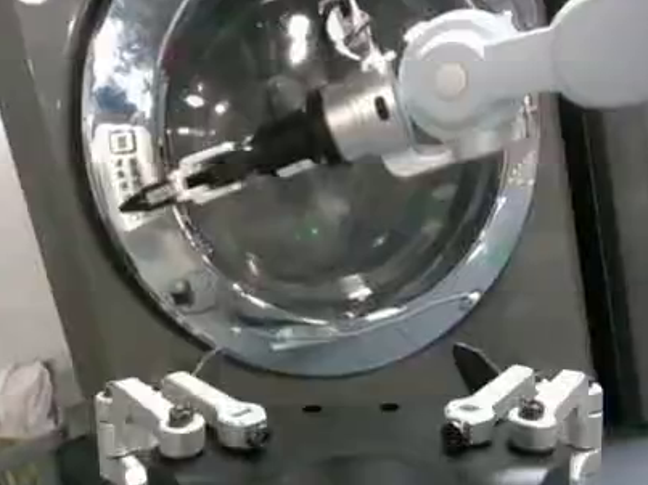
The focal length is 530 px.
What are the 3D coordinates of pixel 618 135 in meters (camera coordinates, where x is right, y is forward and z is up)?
(0.430, 0.773, 0.156)

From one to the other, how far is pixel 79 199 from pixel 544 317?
2.089ft

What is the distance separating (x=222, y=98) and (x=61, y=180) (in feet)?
0.613

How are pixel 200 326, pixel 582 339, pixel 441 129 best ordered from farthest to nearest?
pixel 582 339 → pixel 200 326 → pixel 441 129

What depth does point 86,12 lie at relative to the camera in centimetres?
51.4

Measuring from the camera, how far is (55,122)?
52.0 centimetres

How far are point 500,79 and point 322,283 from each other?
0.360 metres

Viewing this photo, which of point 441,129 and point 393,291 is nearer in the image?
point 441,129

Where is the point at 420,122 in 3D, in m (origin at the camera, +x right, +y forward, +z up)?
(0.072, 0.394, 0.089)

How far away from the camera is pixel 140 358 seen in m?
0.574

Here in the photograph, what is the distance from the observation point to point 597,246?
2.732 ft

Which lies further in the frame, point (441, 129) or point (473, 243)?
point (473, 243)

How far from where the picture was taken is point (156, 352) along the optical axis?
57.6 cm

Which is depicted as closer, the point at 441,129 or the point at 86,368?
the point at 441,129

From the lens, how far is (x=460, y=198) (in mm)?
686

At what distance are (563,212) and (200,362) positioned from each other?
1.805ft

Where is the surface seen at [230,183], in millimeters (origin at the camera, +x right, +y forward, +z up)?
(-78, 442, 49)

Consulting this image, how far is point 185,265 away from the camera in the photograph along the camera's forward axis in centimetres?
55.0

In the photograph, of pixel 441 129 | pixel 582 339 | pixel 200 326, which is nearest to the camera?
pixel 441 129

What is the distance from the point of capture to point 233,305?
0.575 metres

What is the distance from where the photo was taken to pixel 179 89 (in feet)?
1.796

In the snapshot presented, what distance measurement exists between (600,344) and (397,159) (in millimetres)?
619

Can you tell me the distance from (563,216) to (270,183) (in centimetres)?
44.3
